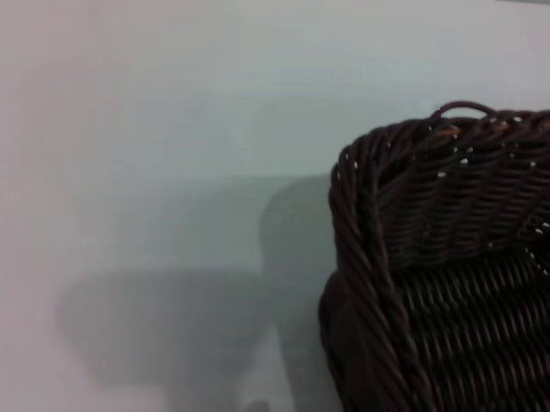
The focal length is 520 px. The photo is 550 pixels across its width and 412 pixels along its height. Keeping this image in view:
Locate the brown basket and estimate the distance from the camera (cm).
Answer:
[447, 257], 35.7 cm

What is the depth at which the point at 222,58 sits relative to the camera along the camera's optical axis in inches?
16.14

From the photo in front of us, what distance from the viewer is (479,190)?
307 mm

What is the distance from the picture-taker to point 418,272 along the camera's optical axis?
35.3cm

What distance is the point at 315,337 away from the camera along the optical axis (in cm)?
32.7

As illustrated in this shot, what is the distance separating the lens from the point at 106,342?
0.30 meters

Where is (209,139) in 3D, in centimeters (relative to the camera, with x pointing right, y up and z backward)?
(-4.3, 4.9, -37.4)

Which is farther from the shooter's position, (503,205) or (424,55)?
(424,55)

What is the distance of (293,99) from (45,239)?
8.00 inches

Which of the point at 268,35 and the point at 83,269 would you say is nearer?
the point at 83,269

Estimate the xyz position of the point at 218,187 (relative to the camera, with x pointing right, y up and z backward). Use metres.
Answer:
(-0.035, 0.014, -0.358)

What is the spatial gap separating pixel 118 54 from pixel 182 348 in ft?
0.74

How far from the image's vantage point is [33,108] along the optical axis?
0.36m

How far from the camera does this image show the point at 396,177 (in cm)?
26.9

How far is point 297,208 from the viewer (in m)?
0.36

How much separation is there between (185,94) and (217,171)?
0.224 feet

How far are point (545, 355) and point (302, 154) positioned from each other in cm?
20.8
